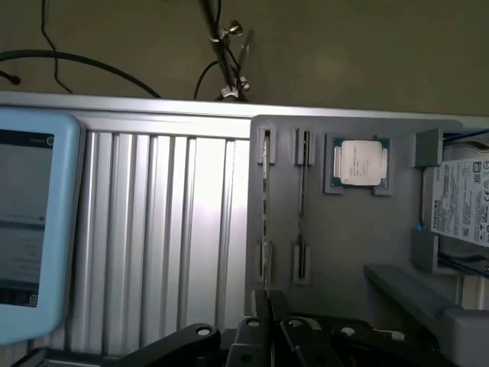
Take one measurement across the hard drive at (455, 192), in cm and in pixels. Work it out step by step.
Actual span ≈ 6.1 cm
Endpoints: (455, 160), (455, 238)
Apparent span = 238 − 160 = 78 px
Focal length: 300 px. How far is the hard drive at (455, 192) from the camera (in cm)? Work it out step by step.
Distance from the camera = focal length × actual span / apparent span = 300 × 6.1 / 78 = 23.5 cm
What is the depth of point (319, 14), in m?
1.146
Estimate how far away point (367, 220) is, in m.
0.295
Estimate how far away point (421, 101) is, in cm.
113.8
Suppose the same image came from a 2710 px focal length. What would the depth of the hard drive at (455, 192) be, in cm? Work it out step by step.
Distance from the camera = focal length × actual span / apparent span = 2710 × 6.1 / 78 = 211.9 cm
